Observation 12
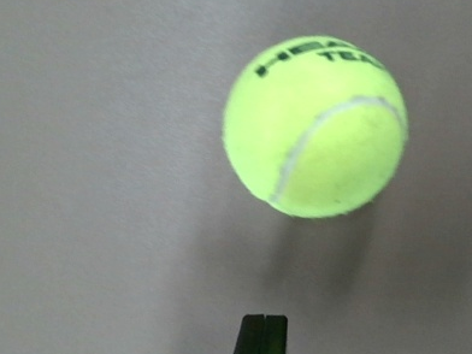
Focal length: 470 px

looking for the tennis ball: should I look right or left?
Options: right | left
right
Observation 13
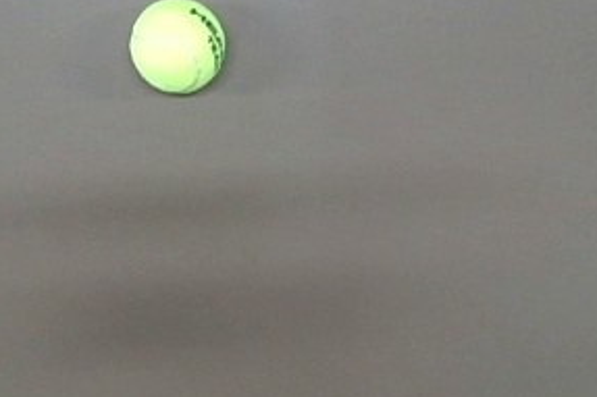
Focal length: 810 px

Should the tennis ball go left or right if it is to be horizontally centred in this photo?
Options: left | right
right
